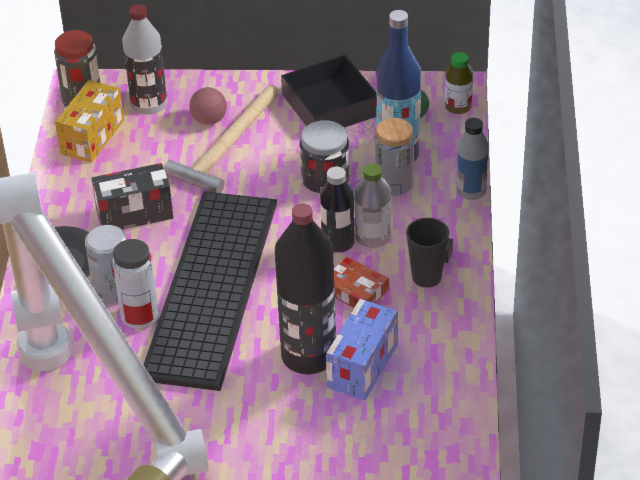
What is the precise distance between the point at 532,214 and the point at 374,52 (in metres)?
0.518

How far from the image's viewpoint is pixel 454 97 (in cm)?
324.3

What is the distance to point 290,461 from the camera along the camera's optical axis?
106.31 inches

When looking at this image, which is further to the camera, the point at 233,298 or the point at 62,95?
the point at 62,95

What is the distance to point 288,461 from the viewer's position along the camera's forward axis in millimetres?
2700

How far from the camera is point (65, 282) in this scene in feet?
8.450

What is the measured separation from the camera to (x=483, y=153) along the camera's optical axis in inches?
119.55

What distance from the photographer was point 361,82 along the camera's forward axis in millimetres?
3290

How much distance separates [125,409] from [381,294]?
0.462 meters

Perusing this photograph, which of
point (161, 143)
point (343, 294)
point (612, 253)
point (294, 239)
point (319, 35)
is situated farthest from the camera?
point (612, 253)

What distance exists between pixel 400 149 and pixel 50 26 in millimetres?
1802

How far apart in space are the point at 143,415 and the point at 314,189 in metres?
0.650

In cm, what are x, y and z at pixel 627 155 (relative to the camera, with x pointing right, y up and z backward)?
(71.2, 19.6, -417.7)

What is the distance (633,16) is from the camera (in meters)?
4.556

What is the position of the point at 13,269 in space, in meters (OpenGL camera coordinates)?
(-0.457, -0.044, -2.691)

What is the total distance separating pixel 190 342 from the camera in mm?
2858

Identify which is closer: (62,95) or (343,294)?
(343,294)

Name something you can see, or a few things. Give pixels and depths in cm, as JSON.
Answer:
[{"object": "box", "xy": [89, 121], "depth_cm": 316.1}]
